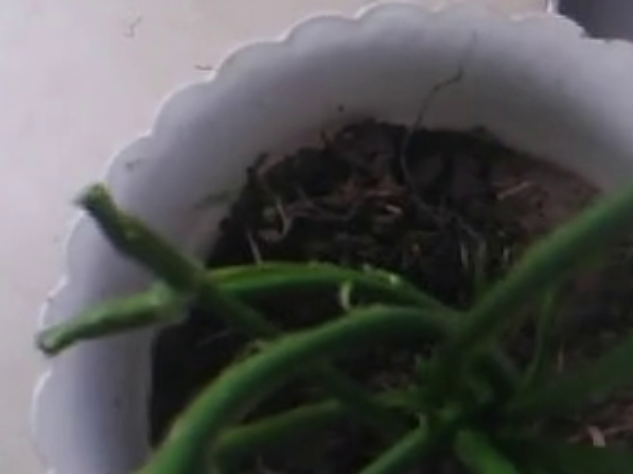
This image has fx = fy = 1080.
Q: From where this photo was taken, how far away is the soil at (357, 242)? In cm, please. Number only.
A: 18.6
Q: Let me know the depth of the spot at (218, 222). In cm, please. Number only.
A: 18.1
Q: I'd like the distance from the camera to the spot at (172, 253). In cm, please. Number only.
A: 16.9
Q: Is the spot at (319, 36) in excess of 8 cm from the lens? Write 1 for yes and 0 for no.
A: 1
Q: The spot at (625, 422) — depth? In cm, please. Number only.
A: 18.5
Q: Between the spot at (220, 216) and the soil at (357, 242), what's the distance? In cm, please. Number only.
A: 2.4
